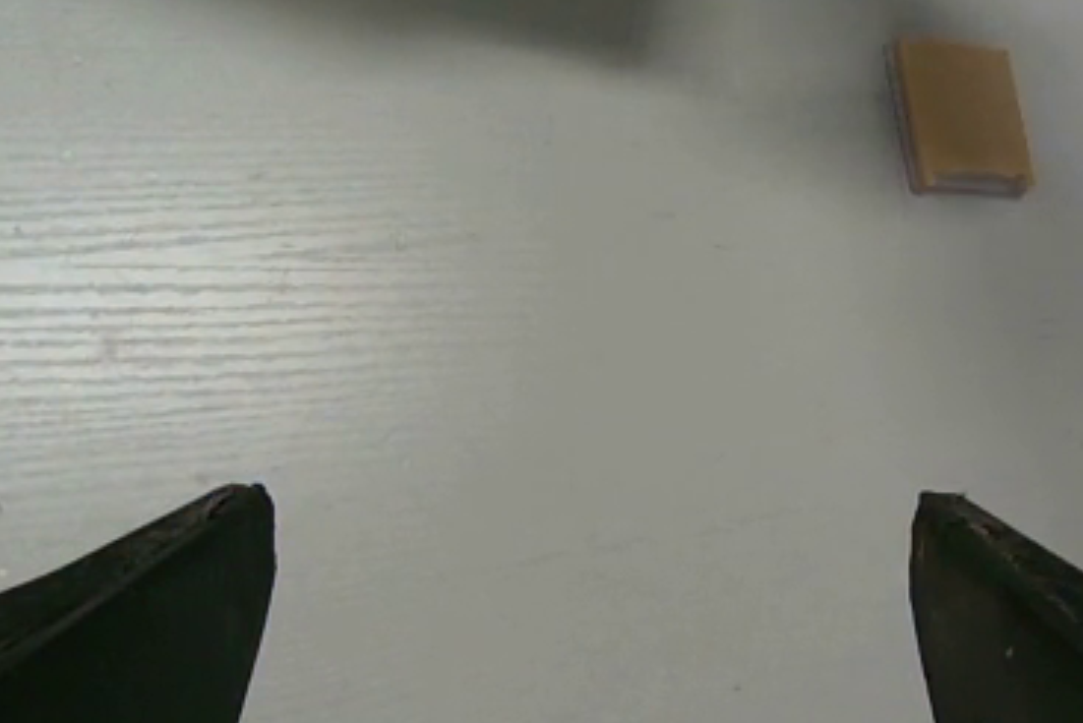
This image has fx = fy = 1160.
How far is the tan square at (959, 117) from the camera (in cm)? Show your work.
True span ~ 7.1 cm
Opposite edges: (947, 38), (972, 192)
Apparent span = sqrt((972 - 947)**2 + (192 - 38)**2) = 156 px
Depth = focal length * true span / apparent span = 1160 * 7.1 / 156 = 52.8 cm
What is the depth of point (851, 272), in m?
0.470
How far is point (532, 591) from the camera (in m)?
0.376
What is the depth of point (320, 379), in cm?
35.6
